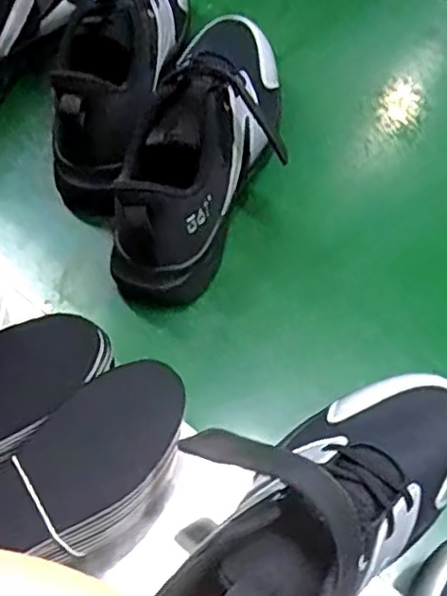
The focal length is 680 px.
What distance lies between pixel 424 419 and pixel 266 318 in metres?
0.16

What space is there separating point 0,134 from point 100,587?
51.7 centimetres

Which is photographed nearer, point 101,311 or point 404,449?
point 404,449

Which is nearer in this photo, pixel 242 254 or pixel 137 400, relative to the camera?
pixel 137 400

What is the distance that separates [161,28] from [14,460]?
401 millimetres

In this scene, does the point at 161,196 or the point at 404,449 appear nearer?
the point at 404,449

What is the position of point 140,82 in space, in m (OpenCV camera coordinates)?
(-0.065, -0.167, 0.543)

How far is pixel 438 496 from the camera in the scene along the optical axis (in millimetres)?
403

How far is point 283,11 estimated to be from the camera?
2.410 feet

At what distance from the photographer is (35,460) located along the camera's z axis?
0.42 m

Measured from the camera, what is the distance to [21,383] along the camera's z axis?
1.443 ft

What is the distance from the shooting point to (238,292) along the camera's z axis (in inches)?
21.92

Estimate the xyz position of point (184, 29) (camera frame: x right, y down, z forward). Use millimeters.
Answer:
(-37, -253, 666)

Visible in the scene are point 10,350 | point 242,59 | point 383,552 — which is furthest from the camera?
point 242,59

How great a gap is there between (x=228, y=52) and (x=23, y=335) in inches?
12.21

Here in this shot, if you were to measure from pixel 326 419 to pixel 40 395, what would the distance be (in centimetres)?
18.5

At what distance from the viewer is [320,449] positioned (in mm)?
403

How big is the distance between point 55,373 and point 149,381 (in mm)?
63

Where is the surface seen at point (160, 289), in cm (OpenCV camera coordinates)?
(-5.0, -0.6, 53.8)

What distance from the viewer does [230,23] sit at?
2.067ft

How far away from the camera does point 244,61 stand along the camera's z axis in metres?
0.61

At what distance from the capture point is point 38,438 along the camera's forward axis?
42.3cm

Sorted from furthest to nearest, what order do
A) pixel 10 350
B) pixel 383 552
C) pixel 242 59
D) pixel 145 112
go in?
pixel 242 59 > pixel 145 112 > pixel 10 350 > pixel 383 552
